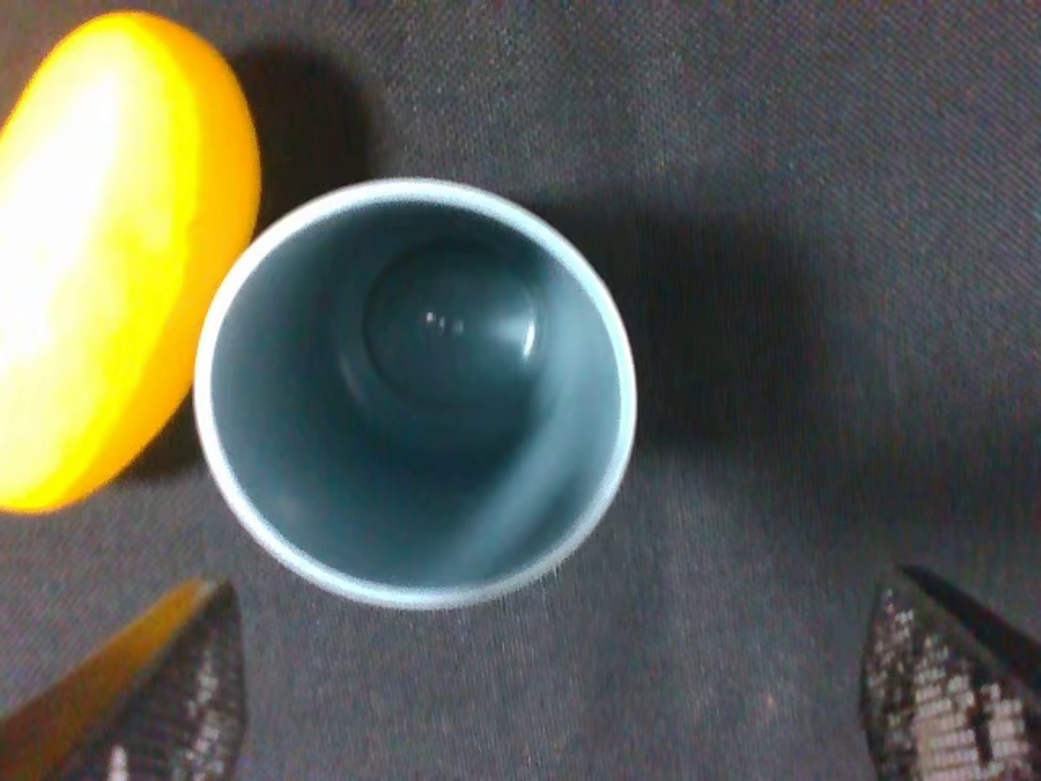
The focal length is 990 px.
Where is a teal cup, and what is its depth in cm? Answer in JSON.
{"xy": [417, 378], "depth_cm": 26.9}
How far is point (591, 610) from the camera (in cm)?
28.5
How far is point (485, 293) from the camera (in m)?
0.264
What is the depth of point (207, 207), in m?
0.213
